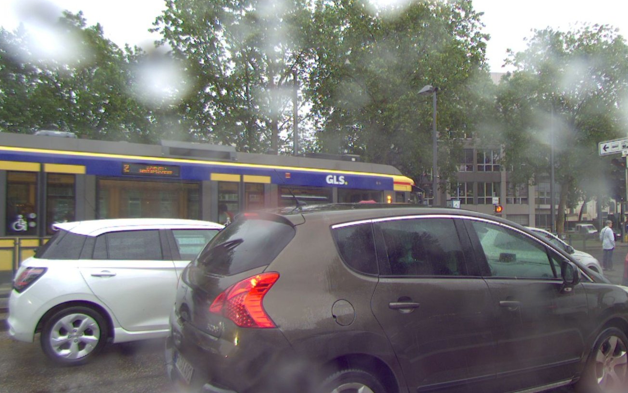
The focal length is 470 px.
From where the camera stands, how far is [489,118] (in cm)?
4782

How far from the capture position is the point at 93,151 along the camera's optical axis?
35.1ft

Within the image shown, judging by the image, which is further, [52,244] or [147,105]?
[147,105]

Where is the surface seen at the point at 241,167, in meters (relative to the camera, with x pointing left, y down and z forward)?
(1.80, -0.70, 12.13)

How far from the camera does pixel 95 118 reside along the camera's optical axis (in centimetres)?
4683

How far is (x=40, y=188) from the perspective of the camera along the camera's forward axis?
1025 cm

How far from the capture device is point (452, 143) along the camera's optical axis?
48488mm

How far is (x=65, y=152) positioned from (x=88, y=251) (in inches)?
240

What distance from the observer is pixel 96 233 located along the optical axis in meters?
5.38

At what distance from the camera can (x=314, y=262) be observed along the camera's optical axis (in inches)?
107

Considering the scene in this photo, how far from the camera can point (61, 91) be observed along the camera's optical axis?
4724cm

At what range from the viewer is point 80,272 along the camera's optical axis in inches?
200

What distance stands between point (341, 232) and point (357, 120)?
3197 centimetres

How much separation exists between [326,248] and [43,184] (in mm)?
9305

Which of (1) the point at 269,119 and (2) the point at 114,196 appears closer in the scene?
(2) the point at 114,196

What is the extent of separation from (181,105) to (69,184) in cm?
2776

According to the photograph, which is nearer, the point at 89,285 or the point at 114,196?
the point at 89,285

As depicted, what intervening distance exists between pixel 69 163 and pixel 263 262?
9220 mm

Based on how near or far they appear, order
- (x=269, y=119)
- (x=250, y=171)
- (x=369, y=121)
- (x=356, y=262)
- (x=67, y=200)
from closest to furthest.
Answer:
(x=356, y=262), (x=67, y=200), (x=250, y=171), (x=369, y=121), (x=269, y=119)

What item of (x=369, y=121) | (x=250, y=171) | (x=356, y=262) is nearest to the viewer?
(x=356, y=262)

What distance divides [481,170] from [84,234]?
58476 mm

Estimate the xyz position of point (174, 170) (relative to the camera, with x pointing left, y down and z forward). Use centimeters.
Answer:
(323, -57, 1139)

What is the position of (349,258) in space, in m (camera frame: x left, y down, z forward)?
(-0.21, 0.35, 2.77)
